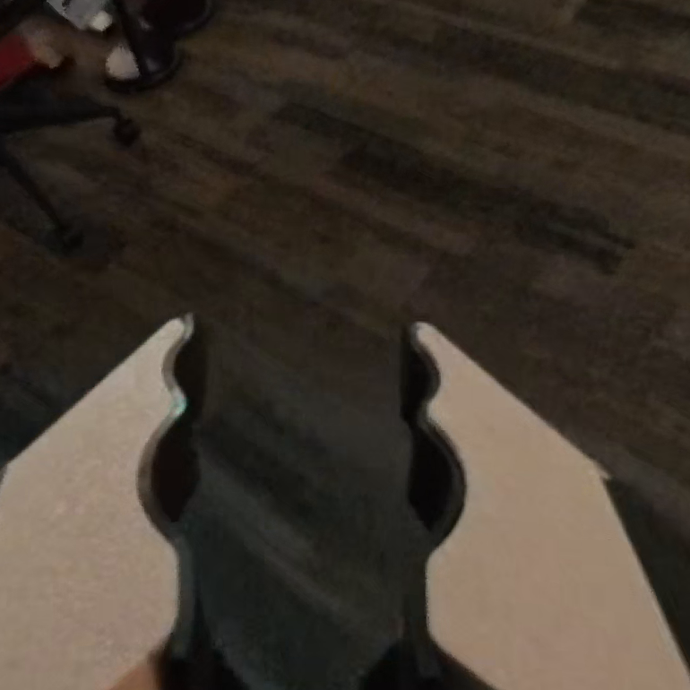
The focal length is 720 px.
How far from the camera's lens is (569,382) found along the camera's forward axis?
1.430 m

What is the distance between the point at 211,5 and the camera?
2.332 m

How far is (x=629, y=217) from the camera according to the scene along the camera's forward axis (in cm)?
165.2

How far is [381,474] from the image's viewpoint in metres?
1.362

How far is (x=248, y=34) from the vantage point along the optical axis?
89.64 inches
